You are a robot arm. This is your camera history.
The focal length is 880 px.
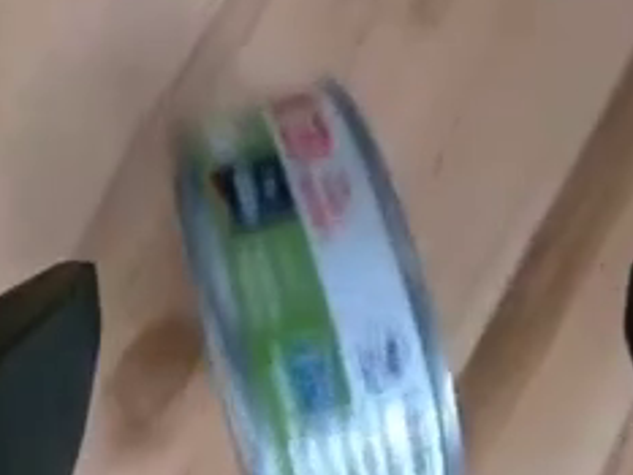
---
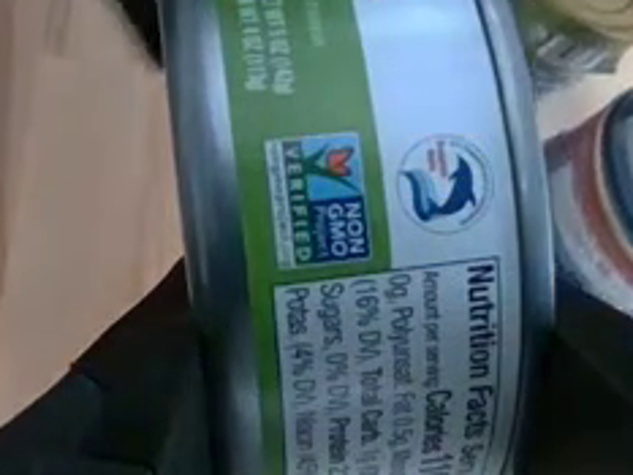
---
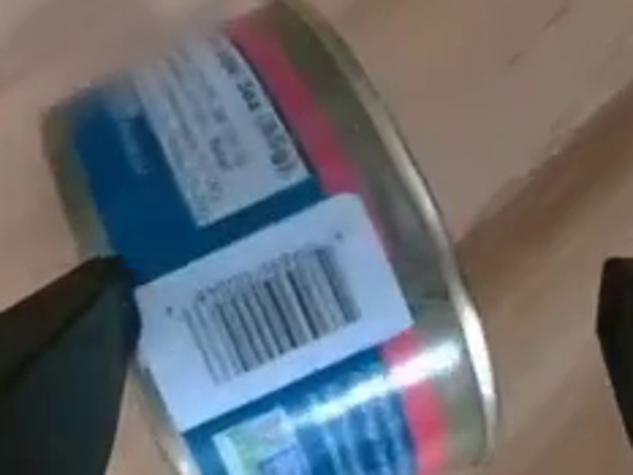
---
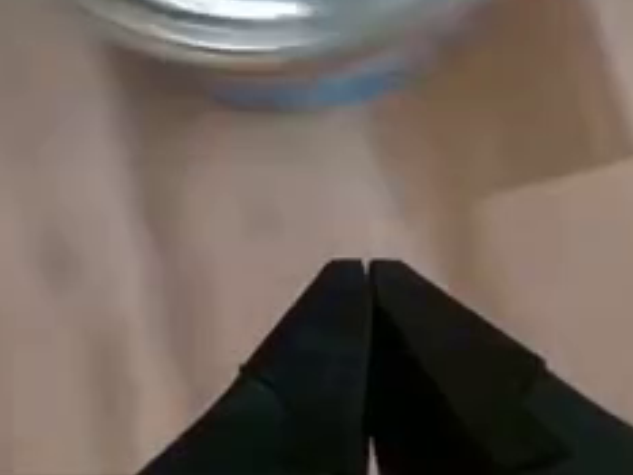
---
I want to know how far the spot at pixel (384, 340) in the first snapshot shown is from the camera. Maybe 0.146 metres.
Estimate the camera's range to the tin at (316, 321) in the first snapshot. About 0.146 metres from the camera.
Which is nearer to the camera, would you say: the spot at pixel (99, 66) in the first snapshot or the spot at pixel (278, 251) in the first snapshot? The spot at pixel (278, 251) in the first snapshot, I think.
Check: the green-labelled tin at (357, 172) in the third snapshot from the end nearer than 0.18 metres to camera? yes
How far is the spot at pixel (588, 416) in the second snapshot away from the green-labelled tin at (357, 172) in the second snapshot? approx 0.029 metres
